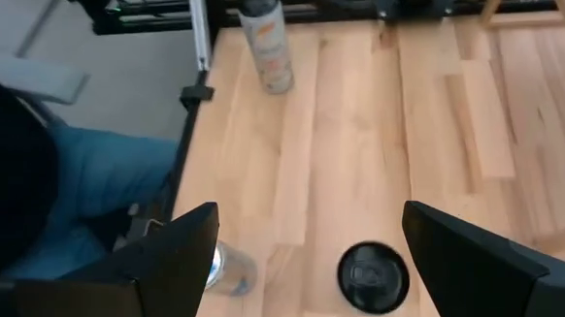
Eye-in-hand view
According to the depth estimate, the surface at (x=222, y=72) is 56.9 cm from the camera.
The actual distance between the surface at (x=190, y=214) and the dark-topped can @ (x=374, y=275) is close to 18.8 cm.
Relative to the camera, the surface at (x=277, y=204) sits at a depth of 44.2 cm.
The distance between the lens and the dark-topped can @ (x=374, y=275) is 23.8 cm.
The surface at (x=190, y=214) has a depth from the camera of 9.3 cm.
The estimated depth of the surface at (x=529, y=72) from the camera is 46.9 cm.
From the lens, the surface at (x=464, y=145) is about 43.5 cm away.
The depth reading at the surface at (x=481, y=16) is 52.4 cm.
